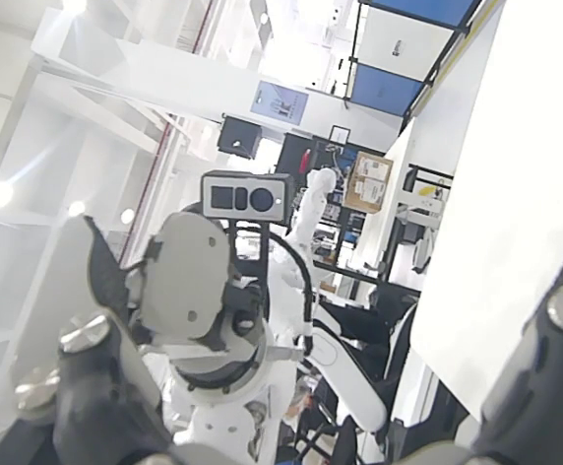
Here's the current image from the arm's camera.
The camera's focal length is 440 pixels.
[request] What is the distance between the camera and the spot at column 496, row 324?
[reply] I'd say 0.39 m.
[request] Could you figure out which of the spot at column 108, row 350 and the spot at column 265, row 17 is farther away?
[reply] It's the spot at column 265, row 17.
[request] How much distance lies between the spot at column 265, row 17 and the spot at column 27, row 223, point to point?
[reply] The distance is about 3.47 m.
